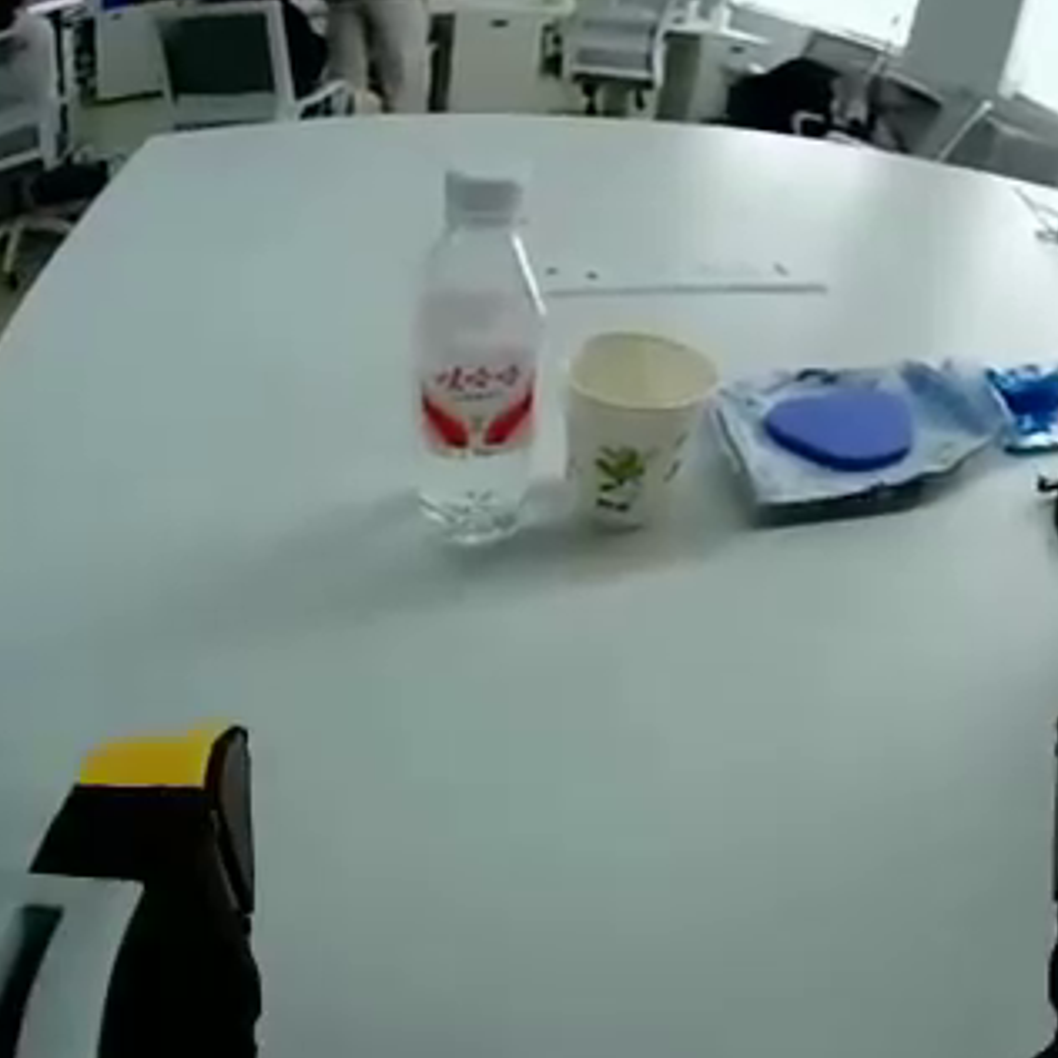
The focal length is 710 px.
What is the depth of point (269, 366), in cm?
41.6
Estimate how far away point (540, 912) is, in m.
0.201
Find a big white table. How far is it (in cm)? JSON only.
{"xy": [500, 711], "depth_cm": 26.4}
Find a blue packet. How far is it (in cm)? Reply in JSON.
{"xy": [1036, 403], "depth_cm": 51.3}
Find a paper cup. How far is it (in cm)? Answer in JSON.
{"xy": [637, 426], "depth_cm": 32.1}
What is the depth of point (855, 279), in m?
0.684
